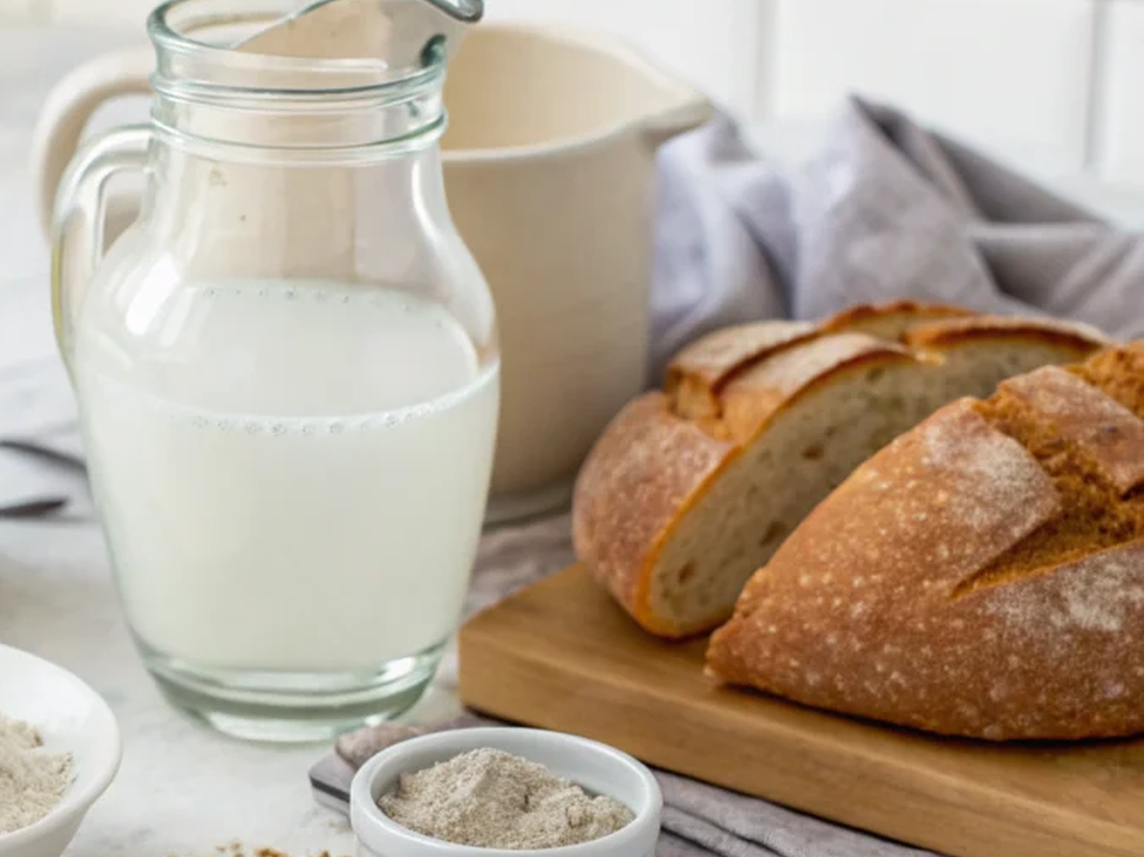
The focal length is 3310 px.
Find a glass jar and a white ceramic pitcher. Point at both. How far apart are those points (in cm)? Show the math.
Glass jar: pixel (278, 377), depth: about 83.9 cm
White ceramic pitcher: pixel (514, 220), depth: about 95.2 cm
Gap in the image plane: about 8.3 cm
Depth gap = 95.2 - 83.9 = 11.3 cm
Straight-line distance = sqrt(gap in the image plane^2 + depth gap^2) = sqrt(8.3^2 + 11.3^2) = 14.0 cm
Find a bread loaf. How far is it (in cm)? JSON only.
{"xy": [773, 443], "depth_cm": 92.2}
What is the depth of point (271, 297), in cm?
84.9
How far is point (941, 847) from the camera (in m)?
0.82
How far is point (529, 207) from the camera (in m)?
0.95
